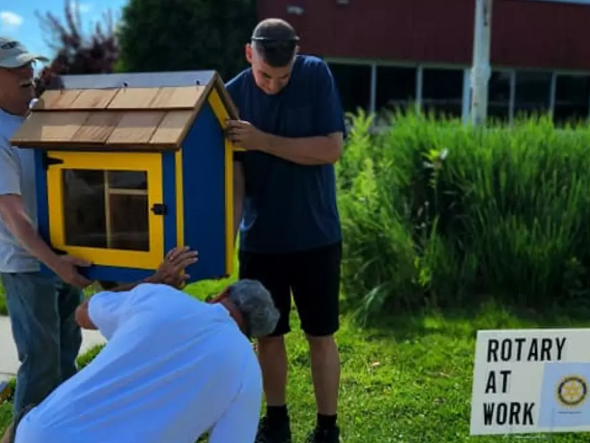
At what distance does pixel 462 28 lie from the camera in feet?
53.0

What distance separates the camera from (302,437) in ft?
10.8

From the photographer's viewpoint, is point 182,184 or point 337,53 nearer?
point 182,184

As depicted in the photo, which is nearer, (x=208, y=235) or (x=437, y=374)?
(x=208, y=235)

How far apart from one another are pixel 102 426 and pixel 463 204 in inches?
154

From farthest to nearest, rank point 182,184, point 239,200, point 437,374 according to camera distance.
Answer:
point 437,374
point 239,200
point 182,184

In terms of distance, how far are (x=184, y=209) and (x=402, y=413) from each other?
6.37 ft

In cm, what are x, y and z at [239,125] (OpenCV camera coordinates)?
(-17, -29, 231)

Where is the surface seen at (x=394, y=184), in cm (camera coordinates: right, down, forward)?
(71, -26, 542)

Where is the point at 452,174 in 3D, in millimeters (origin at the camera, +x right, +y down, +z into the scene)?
(1097, -326, 5306)

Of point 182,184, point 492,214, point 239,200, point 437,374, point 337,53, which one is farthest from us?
point 337,53

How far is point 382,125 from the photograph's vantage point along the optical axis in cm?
741

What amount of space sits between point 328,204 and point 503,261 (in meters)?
2.43

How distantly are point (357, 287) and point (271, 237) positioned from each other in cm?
237

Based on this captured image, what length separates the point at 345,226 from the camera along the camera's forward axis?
5.23 metres

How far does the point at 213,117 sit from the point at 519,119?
4315mm

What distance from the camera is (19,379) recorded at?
2.76 metres

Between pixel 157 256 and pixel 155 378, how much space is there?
411mm

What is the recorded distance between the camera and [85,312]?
2073mm

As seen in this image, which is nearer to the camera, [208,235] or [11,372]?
[208,235]

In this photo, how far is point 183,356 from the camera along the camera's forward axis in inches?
71.0

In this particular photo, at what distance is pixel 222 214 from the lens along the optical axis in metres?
2.33

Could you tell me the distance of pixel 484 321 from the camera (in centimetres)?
475
